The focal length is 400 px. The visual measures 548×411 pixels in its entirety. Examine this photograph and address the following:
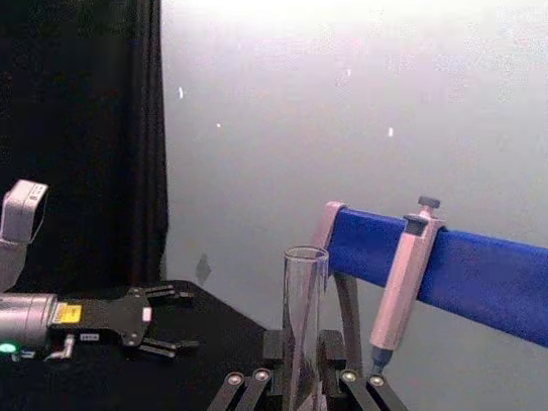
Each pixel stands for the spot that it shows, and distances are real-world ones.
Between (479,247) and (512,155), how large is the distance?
140 mm

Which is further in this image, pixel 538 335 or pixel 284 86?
pixel 284 86

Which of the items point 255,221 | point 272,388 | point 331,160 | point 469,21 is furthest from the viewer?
point 255,221

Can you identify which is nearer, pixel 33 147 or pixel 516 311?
pixel 516 311

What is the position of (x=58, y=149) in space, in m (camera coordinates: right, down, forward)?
(-0.514, -0.132, 0.958)

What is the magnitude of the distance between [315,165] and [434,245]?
0.31 m

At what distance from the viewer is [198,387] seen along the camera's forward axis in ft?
1.80

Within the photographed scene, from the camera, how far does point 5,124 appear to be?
89.1cm

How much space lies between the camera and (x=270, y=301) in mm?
735

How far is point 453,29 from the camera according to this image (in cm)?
44.3

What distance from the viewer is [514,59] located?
394mm

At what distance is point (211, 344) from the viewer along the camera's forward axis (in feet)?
2.20

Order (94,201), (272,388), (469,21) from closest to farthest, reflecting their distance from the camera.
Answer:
(272,388), (469,21), (94,201)

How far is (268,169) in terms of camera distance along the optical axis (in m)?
0.72

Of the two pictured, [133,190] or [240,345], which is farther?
[133,190]

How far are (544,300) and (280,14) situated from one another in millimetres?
590

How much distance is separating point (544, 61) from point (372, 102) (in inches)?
8.08

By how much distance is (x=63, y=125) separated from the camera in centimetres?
95.8

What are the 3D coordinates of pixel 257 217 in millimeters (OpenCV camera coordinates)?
(-30, 23, 757)

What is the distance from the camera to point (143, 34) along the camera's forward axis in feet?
3.36

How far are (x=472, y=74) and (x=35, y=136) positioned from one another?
2.997 ft

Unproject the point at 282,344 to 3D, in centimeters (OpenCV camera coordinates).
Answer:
(0.3, 5.1, 14.4)

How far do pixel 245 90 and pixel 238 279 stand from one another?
14.80 inches
